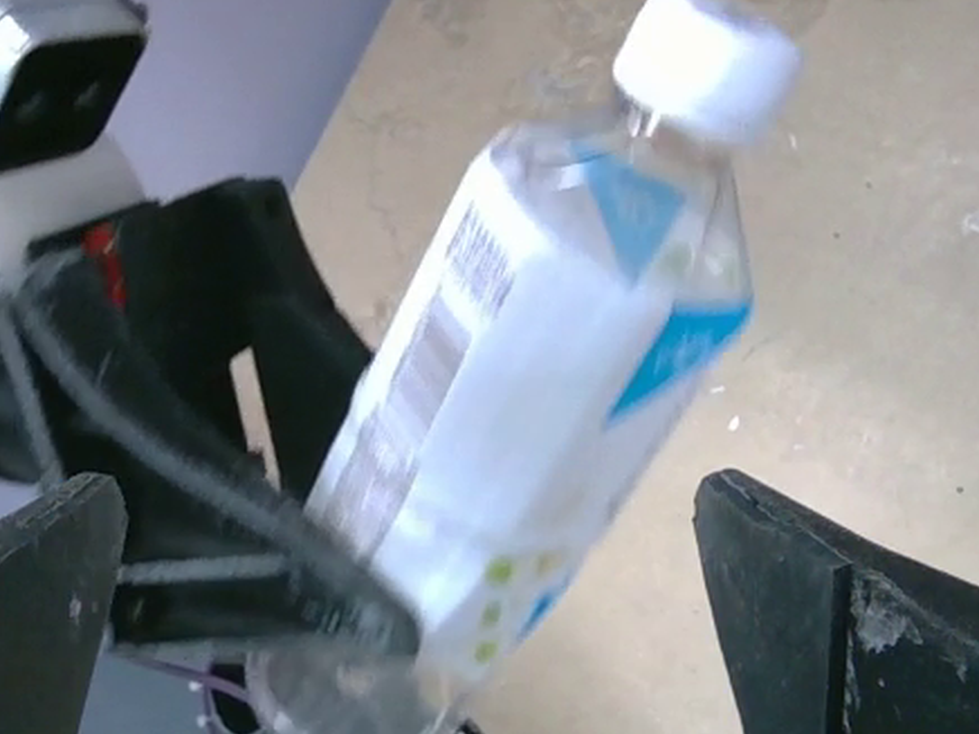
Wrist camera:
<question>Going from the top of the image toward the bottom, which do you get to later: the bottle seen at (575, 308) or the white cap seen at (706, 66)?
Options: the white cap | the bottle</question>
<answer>the bottle</answer>
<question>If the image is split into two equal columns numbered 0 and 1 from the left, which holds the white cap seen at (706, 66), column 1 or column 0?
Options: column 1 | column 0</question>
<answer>column 1</answer>
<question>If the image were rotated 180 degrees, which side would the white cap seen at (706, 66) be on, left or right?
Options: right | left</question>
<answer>left</answer>
